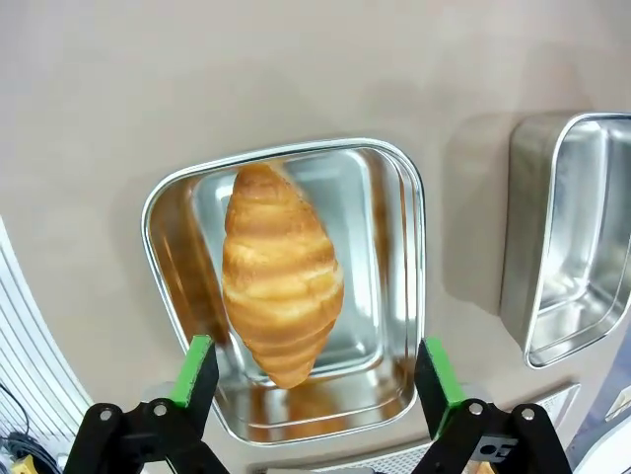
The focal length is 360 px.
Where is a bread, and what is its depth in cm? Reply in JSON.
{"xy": [283, 274], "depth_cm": 17.7}
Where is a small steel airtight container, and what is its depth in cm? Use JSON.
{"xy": [287, 150], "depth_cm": 14.4}
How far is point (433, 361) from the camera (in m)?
0.112
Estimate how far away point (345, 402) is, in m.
0.231
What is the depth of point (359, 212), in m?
0.210
